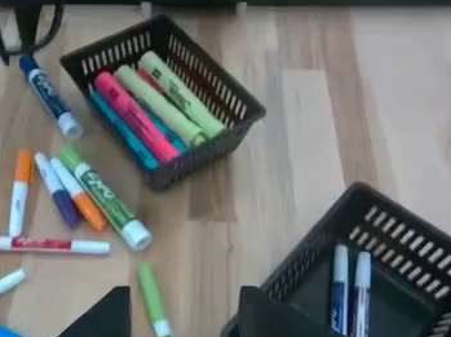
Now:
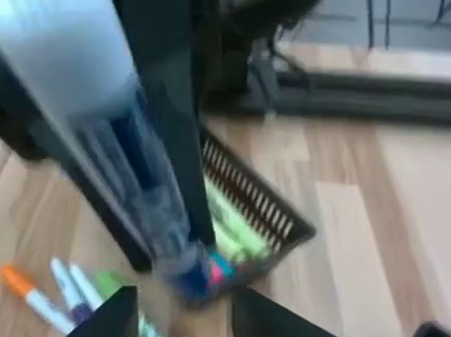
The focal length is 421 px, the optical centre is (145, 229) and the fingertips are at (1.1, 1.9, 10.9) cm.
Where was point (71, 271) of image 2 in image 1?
[52, 163]
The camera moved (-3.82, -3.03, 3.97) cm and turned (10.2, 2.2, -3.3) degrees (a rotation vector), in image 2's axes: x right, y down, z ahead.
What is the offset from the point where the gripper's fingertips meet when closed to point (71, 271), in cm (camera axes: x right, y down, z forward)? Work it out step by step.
Match in image 1: (52, 163)
Lens distortion: small
With the camera's turn undone = (52, 163) rotated by (-10.2, -2.2, 3.3) degrees = (38, 233)
Disparity in y = 233 - 271 = -38 px
Pixels from centre = 233 - 229 = 4 px
Depth = (focal length * move down - pixels from centre * move ahead) / disparity = (421 * (-3.03) - 4 * 3.97) / (-38) = (-1275.63 - 15.88) / (-38) = -1291.51 / (-38) = 34.0 cm
Right of the camera = (x - centre x) * depth / focal length = (71 - 145) * 34.0 / 421 = -6.0 cm
Down from the camera = (y - centre y) * depth / focal length = (271 - 229) * 34.0 / 421 = 3.4 cm
Offset = (right, down, depth) - fingertips = (-6.0, 3.4, 34.0) - (1.1, 1.9, 10.9) = (-7.1, 1.5, 23.1) cm
Between the fingers? no
